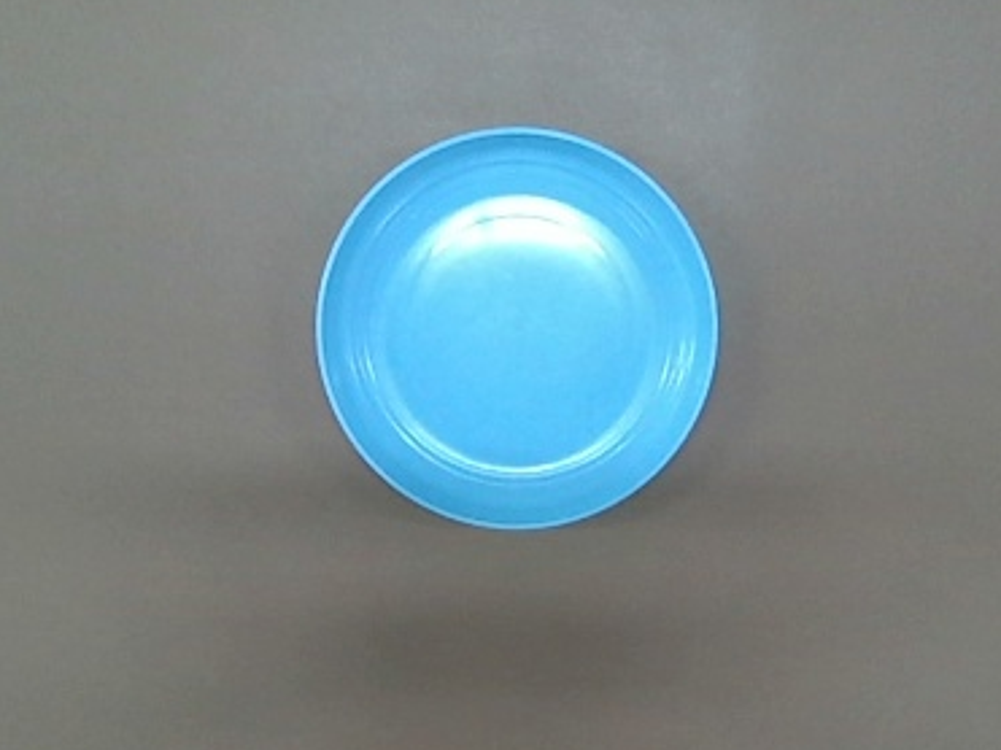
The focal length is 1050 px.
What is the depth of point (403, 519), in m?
0.55
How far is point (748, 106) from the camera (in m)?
0.52
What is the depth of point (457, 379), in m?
0.53
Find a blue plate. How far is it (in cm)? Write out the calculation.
Pixel: (519, 314)
Edge pixels: (317, 329), (716, 329)
Size in pixels = 716 - 317 = 399 px
True size ≈ 19.6 cm
Depth = focal length · true size / size in pixels = 1050 · 19.6 / 399 = 51.6 cm
